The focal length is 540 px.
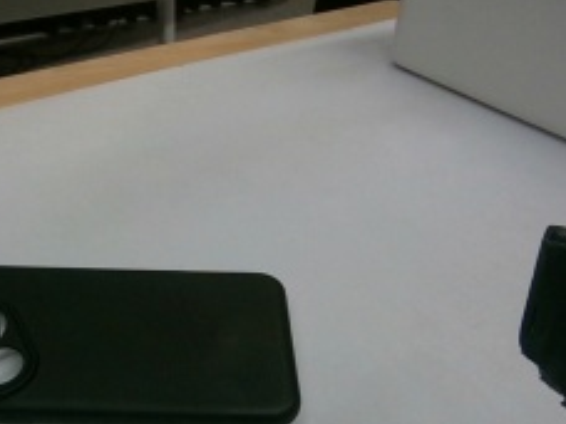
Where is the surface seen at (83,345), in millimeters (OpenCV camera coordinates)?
(-80, 53, 205)

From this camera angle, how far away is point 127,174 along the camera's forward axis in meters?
0.320

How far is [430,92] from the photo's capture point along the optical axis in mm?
459

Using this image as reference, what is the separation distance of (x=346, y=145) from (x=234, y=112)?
0.085m

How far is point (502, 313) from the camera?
0.876 feet

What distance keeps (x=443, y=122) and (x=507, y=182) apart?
0.252ft

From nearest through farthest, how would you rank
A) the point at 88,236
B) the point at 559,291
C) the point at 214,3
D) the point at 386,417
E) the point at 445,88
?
the point at 559,291
the point at 386,417
the point at 88,236
the point at 445,88
the point at 214,3

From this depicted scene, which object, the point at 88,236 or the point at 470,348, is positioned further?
the point at 88,236

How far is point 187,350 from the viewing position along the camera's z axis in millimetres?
211

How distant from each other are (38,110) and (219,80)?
146 mm

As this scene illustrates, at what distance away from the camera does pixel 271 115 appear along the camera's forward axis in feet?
1.314

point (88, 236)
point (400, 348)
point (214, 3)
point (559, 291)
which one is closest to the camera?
point (559, 291)

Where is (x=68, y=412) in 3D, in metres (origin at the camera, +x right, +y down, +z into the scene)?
(-0.077, 0.073, 0.184)

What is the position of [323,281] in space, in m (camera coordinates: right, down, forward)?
(0.019, 0.034, 0.268)

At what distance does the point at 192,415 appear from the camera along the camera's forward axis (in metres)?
0.191

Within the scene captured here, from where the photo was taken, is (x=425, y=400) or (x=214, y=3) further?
(x=214, y=3)

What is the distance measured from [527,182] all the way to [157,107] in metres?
0.254

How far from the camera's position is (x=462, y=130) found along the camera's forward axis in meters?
0.412

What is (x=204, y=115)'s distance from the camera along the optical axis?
39.0cm

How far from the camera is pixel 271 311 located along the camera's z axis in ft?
0.769

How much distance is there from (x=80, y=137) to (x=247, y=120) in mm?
118

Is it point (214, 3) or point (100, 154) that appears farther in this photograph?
point (214, 3)

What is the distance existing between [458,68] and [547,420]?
300 mm
